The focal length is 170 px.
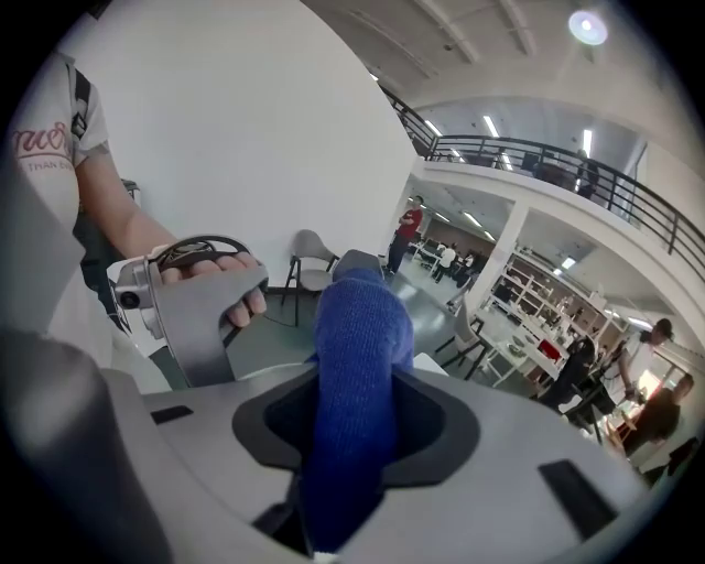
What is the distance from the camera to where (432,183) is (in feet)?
11.07

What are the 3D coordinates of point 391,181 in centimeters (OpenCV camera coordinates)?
(41.8, -118.1, 174.6)

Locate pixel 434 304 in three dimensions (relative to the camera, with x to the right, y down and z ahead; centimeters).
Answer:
(158.6, 45.1, 315.0)

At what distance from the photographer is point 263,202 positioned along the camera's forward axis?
1240 mm

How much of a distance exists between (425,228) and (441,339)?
4665mm

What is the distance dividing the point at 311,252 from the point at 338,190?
0.69 meters

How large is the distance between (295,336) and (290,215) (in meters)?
1.12

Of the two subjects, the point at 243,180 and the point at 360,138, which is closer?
the point at 243,180

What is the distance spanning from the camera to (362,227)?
1911 millimetres

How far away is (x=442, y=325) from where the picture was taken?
2.49 m

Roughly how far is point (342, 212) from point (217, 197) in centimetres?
116.1

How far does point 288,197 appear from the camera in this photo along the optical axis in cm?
132.8

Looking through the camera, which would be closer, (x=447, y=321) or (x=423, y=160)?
(x=447, y=321)

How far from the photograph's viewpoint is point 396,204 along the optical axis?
1954 mm

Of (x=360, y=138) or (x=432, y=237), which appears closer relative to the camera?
(x=360, y=138)

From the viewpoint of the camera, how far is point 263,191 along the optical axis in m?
1.19

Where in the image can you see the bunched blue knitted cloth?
(359,342)

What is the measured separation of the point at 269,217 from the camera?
1.34 meters
